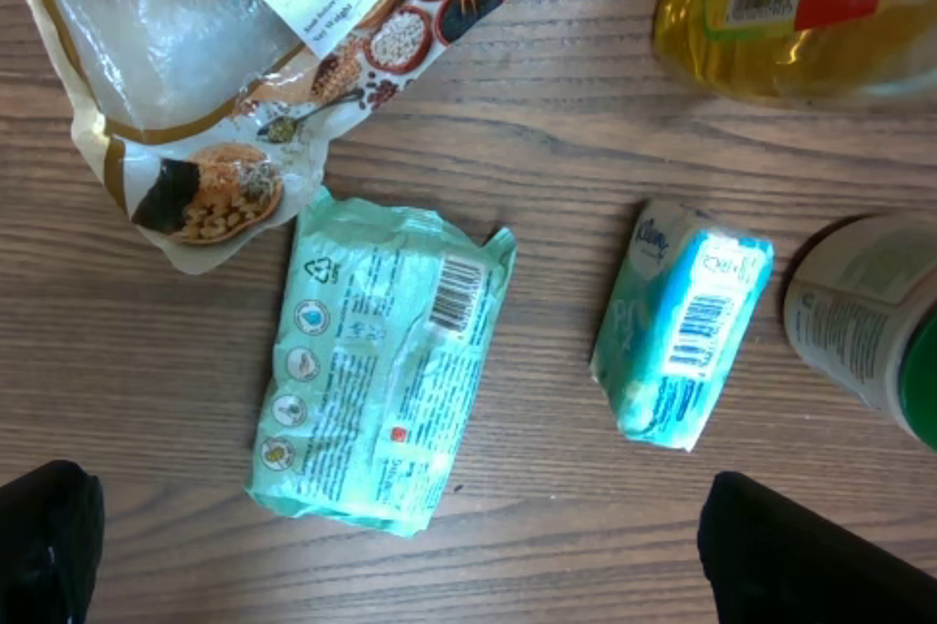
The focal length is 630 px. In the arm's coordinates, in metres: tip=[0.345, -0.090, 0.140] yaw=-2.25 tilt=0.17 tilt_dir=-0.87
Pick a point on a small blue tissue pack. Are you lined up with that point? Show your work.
Small blue tissue pack: pixel (696, 265)
Where the gripper would land: (382, 271)
Offset right in the image ≈ 0.094 m
Offset up in the image ≈ 0.010 m
Image right, in the arm's axes = (cos(yaw), sin(yaw)) = (cos(-2.25), sin(-2.25)) = (-0.628, -0.778)
Image up, in the arm's axes = (-sin(yaw), cos(yaw)) = (0.778, -0.628)
Move = offset right · image right + offset up · image up = 0.094 · (-0.628, -0.778) + 0.010 · (0.778, -0.628) = (-0.051, -0.079) m
Goal = tip + move = (0.345, -0.090) + (-0.051, -0.079) = (0.294, -0.169) m
Distance to move = √((-0.051)² + (-0.079)²) = 0.094 m
Lined up (within 0.02 m)? 0.094 ≥ 0.02, so no
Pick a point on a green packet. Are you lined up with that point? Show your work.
Green packet: pixel (397, 286)
Where the gripper would land: (382, 271)
Offset right in the image ≈ 0.004 m
Offset up in the image ≈ -0.005 m
Image right, in the arm's axes = (cos(yaw), sin(yaw)) = (cos(-2.25), sin(-2.25)) = (-0.628, -0.778)
Image up, in the arm's axes = (-sin(yaw), cos(yaw)) = (0.778, -0.628)
Move = offset right · image right + offset up · image up = 0.004 · (-0.628, -0.778) + (-0.005) · (0.778, -0.628) = (-0.006, 0.000) m
Goal = tip + move = (0.345, -0.090) + (-0.006, 0.000) = (0.339, -0.090) m
Distance to move = √((-0.006)² + 0.000²) = 0.006 m
Lined up (within 0.02 m)? 0.006 < 0.02, so yes
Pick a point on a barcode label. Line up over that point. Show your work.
Barcode label: pixel (460, 284)
Where the gripper would land: (382, 271)
Offset right in the image ≈ 0.027 m
Offset up in the image ≈ -0.005 m
Image right, in the arm's axes = (cos(yaw), sin(yaw)) = (cos(-2.25), sin(-2.25)) = (-0.628, -0.778)
Image up, in the arm's axes = (-sin(yaw), cos(yaw)) = (0.778, -0.628)
Move = offset right · image right + offset up · image up = 0.027 · (-0.628, -0.778) + (-0.005) · (0.778, -0.628) = (-0.021, -0.018) m
Goal = tip + move = (0.345, -0.090) + (-0.021, -0.018) = (0.324, -0.108) m
Distance to move = √((-0.021)² + (-0.018)²) = 0.028 m
Lined up before the move (within 0.02 m)? 0.028 ≥ 0.02, so no
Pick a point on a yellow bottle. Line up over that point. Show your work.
Yellow bottle: pixel (816, 16)
Where the gripper would land: (382, 271)
Offset right in the image ≈ 0.094 m
Offset up in the image ≈ 0.076 m
Image right, in the arm's axes = (cos(yaw), sin(yaw)) = (cos(-2.25), sin(-2.25)) = (-0.628, -0.778)
Image up, in the arm's axes = (-sin(yaw), cos(yaw)) = (0.778, -0.628)
Move = offset right · image right + offset up · image up = 0.094 · (-0.628, -0.778) + 0.076 · (0.778, -0.628) = (0.000, -0.121) m
Goal = tip + move = (0.345, -0.090) + (0.000, -0.121) = (0.345, -0.211) m
Distance to move = √(0.000² + (-0.121)²) = 0.121 m
Lined up before the move (within 0.02 m)? 0.121 ≥ 0.02, so no
